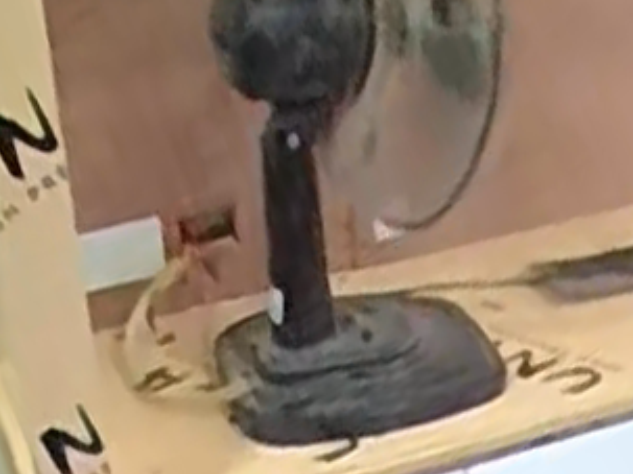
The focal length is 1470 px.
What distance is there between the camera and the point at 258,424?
5.331 ft

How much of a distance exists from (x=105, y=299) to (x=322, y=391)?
352 mm

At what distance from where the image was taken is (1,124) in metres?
1.125

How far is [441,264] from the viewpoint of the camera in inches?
78.08

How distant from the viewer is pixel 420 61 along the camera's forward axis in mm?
1585

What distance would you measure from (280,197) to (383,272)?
40.8 cm

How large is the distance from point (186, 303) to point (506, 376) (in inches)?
16.59

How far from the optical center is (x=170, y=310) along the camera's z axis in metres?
1.811

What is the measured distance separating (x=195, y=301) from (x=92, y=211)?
0.547 ft

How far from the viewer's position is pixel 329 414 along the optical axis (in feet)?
5.314

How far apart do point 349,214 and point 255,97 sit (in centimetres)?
30.2

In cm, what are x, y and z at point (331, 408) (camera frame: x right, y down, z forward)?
(1.6, 19.0, 162.3)

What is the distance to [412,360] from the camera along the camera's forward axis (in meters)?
1.647

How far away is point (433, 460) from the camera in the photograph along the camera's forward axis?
1.604 m

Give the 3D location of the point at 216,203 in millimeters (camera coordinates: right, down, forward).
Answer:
(-128, -43, 1877)

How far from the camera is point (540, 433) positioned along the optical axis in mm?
1607

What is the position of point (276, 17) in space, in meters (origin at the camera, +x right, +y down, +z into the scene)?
(-0.042, -0.228, 1.539)

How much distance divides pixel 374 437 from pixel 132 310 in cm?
39.4
